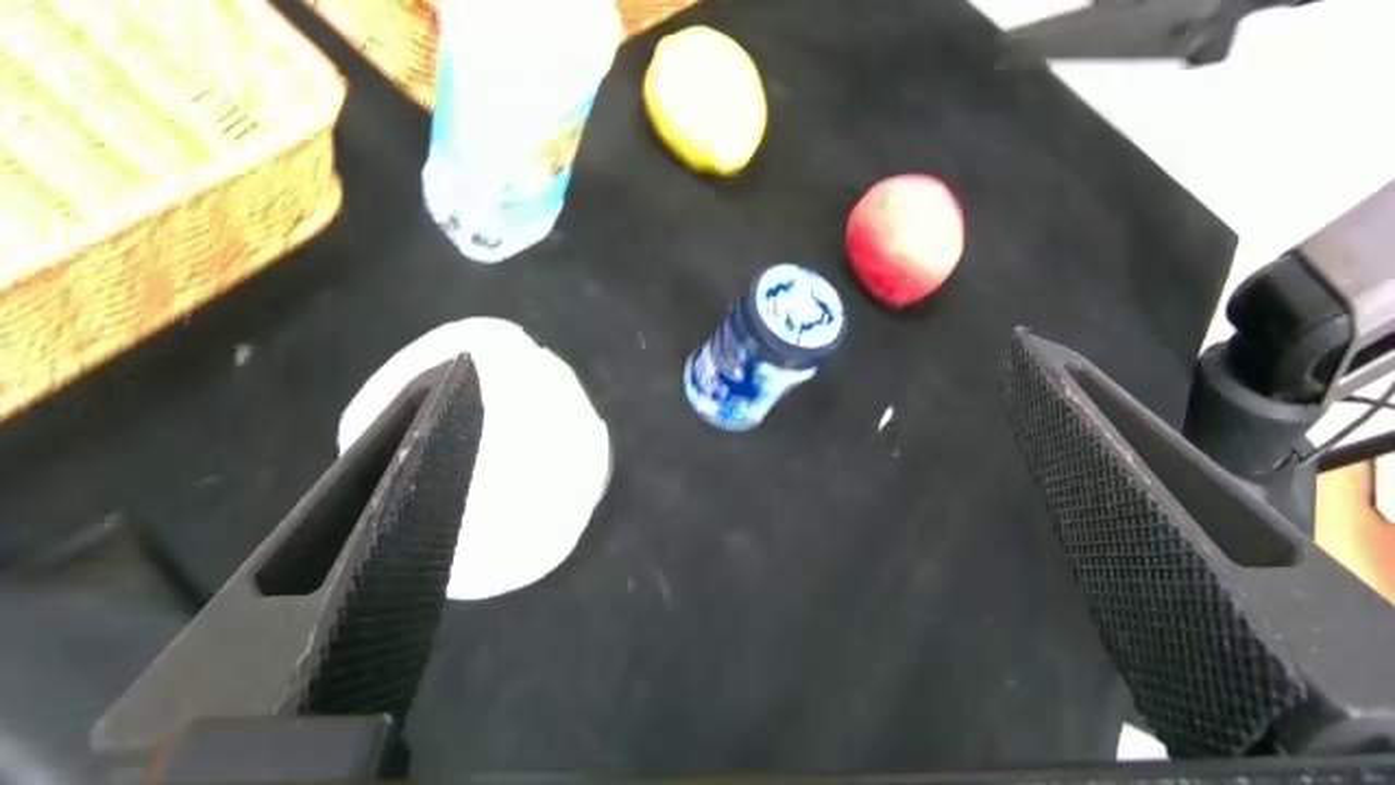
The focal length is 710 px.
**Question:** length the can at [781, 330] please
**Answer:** Approx. 0.089 m

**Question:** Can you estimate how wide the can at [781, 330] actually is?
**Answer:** Approx. 0.044 m

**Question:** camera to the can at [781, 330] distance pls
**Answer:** Approx. 0.293 m

